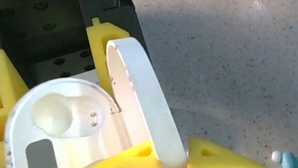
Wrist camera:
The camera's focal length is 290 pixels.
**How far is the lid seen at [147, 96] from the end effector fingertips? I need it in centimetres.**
About 2.5 cm.

